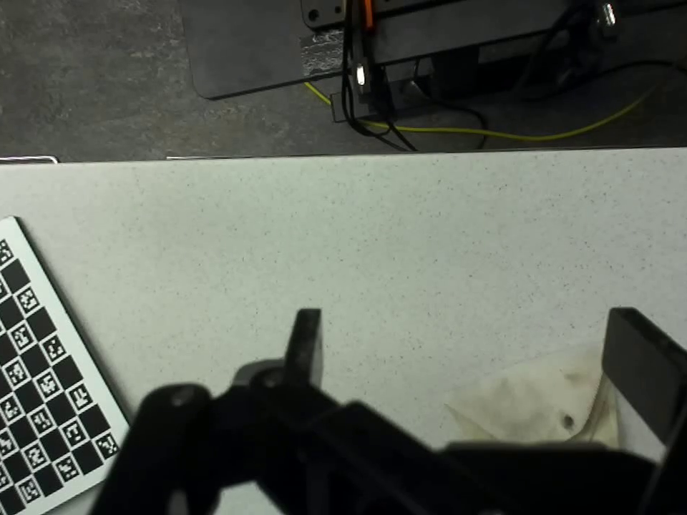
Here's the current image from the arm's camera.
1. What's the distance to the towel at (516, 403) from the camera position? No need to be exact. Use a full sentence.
In camera coordinates, the towel at (516, 403) has a depth of 19 inches.
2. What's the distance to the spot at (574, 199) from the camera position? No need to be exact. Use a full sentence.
In camera coordinates, the spot at (574, 199) has a depth of 18 inches.
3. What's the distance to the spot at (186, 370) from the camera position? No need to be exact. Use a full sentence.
In camera coordinates, the spot at (186, 370) has a depth of 22 inches.
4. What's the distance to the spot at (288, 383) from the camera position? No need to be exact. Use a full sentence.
In camera coordinates, the spot at (288, 383) has a depth of 4 inches.
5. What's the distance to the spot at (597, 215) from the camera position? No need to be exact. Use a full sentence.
In camera coordinates, the spot at (597, 215) has a depth of 18 inches.
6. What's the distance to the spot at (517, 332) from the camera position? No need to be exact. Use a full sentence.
In camera coordinates, the spot at (517, 332) has a depth of 19 inches.
